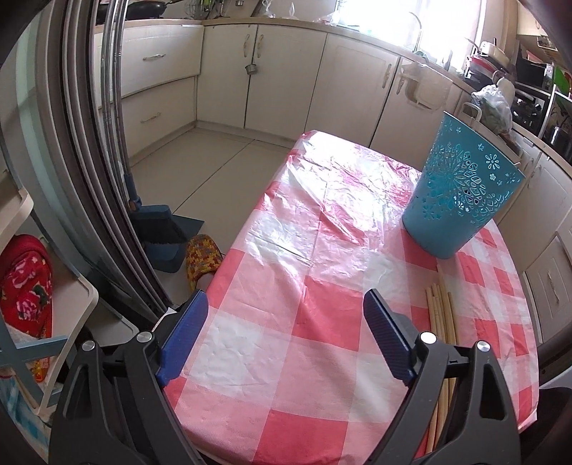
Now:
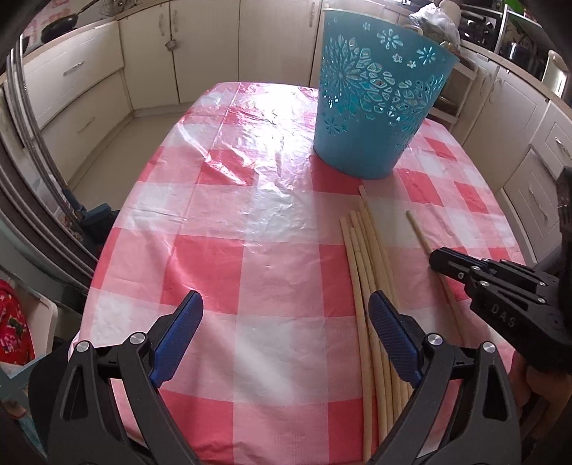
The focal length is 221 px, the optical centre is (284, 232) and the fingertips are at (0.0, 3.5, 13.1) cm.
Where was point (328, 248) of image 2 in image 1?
[416, 310]
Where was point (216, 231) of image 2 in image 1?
[340, 280]
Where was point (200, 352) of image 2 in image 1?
[326, 380]
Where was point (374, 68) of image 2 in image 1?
[475, 180]
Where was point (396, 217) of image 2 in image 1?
[456, 292]
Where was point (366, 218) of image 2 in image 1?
[443, 291]
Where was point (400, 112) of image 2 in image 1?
[480, 214]
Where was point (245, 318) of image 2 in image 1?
[363, 354]
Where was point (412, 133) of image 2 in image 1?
[479, 229]
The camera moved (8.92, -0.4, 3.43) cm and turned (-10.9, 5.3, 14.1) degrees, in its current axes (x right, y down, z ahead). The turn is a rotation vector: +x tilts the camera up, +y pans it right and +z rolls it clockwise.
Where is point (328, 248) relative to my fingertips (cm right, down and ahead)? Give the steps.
Same point in image 1: (416, 310)
Lens distortion: too large to triangulate
Depth by eye ≈ 16.5 cm
Right of the camera = (x − centre x) × depth ÷ focal length = (328 − 284) × 16.5 ÷ 221 = 3.3 cm
Down from the camera = (y − centre y) × depth ÷ focal length = (248 − 232) × 16.5 ÷ 221 = 1.2 cm
From the fingertips = (right, down, depth) − fingertips = (3.3, 1.2, 16.5) − (0.0, 3.5, 13.1) = (3.3, -2.3, 3.4) cm
Would the fingertips close on that exact spot? no
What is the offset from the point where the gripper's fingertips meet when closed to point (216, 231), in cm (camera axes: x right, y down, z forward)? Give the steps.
Same point in image 1: (340, 280)
Lens distortion: small
With the camera's turn undone = (340, 280) rotated by (10.9, -5.3, -14.1) degrees = (323, 225)
Shift in x = 323 − 216 = 107 px
Pixels from centre = 323 − 284 = 39 px
Depth = (focal length × move right − pixels from centre × move ahead) ÷ shift = (221 × 8.92 − 39 × 3.43) ÷ 107 = (1971.32 − 133.77) ÷ 107 = 1837.55 ÷ 107 = 17.2 cm
Right of the camera ≈ -5.5 cm
Down from the camera ≈ -0.1 cm
From the fingertips = (right, down, depth) − fingertips = (-5.5, -0.1, 17.2) − (0.0, 3.5, 13.1) = (-5.5, -3.6, 4.1) cm
Would the fingertips close on that exact spot? no
